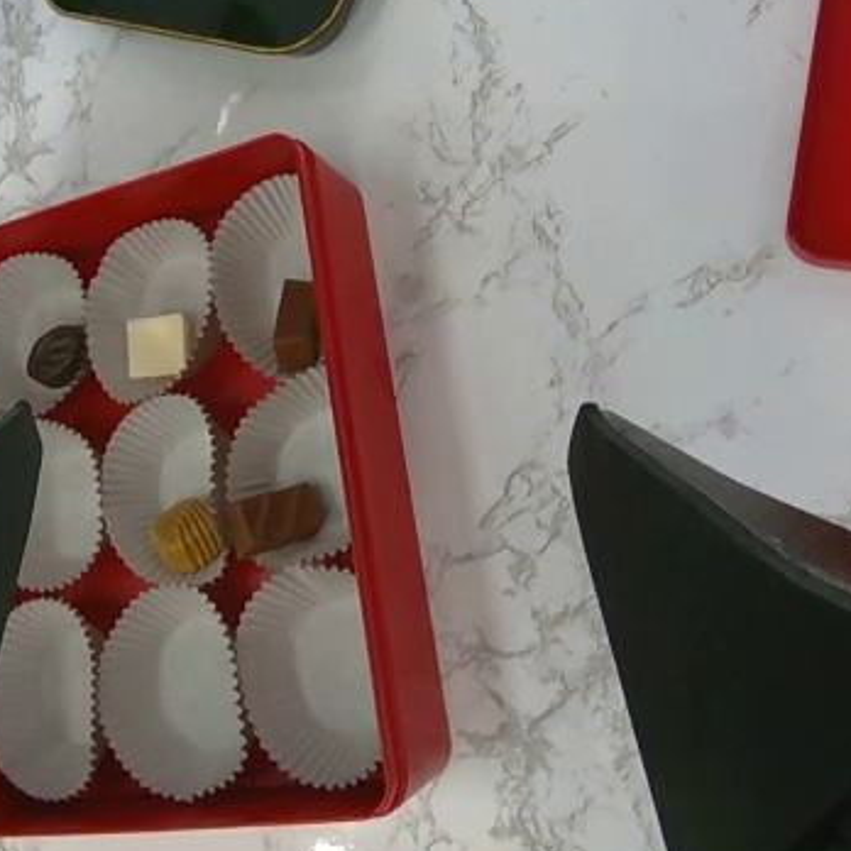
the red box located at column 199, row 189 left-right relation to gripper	left
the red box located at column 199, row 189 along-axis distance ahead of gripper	22.1 cm
